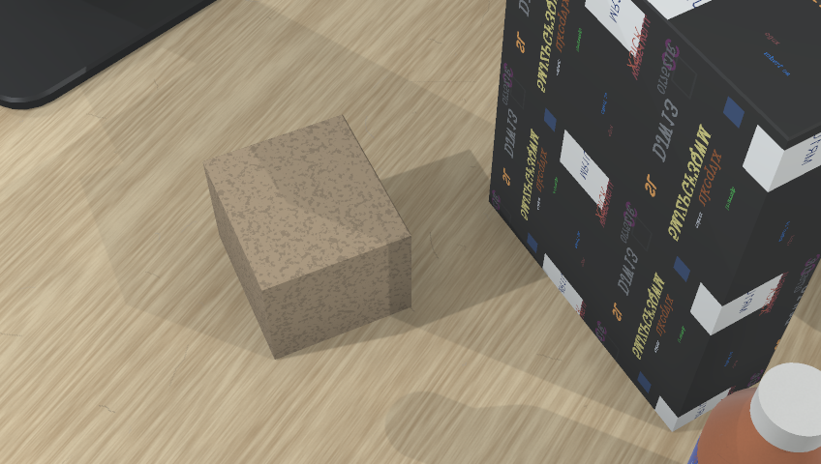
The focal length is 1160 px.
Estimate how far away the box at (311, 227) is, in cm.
58.0
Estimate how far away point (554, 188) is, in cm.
55.8
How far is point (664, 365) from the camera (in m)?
0.53
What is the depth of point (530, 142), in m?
0.56
